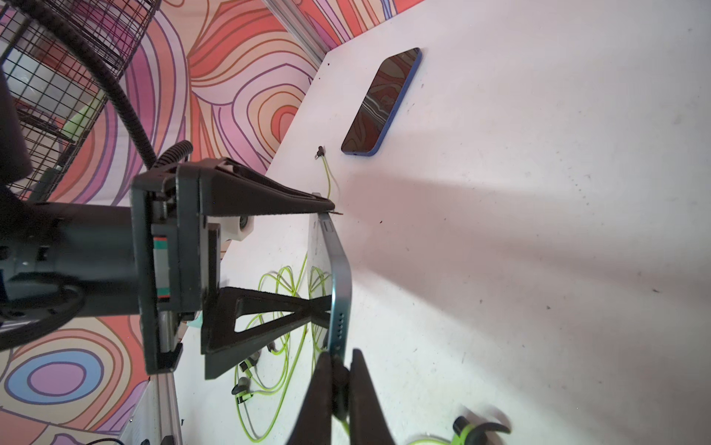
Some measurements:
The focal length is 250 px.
Operator: I need the actual distance from the point at [609, 211] to the point at [127, 334], not the on-screen one. Report lengths in metres. Just the number.
Robot: 0.715
Operator: Report the depth value at the point at [627, 160]. Report lengths in metres. Just the number.
Robot: 0.151
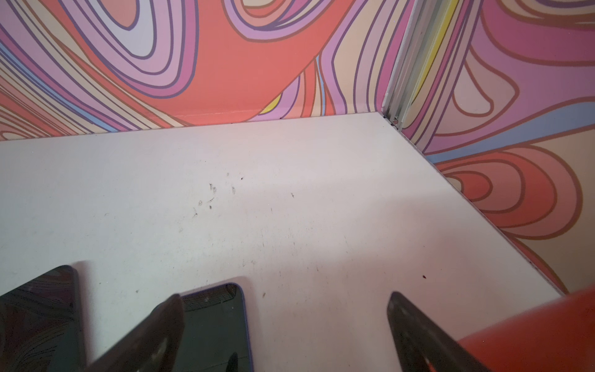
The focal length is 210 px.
Operator: I need the actual distance from the point at [387, 47] to the point at [330, 194], not the on-screen one. Report lengths in metres. Just the number.
Robot: 0.295
Operator: Report the depth value at the point at [268, 244]. Report lengths in metres. Just the number.
Robot: 0.210
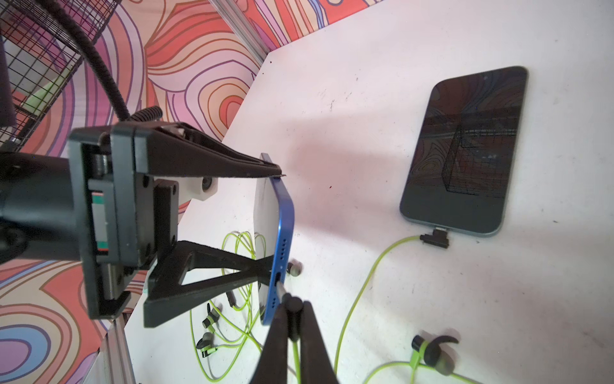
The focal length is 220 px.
Operator: I need the actual distance from the point at [412, 245] to the point at [358, 116], not the on-screen one. Report lengths in metres. Just the number.
Robot: 0.175
Operator: Report the depth value at the point at [412, 245]. Report lengths in metres. Just the number.
Robot: 0.192
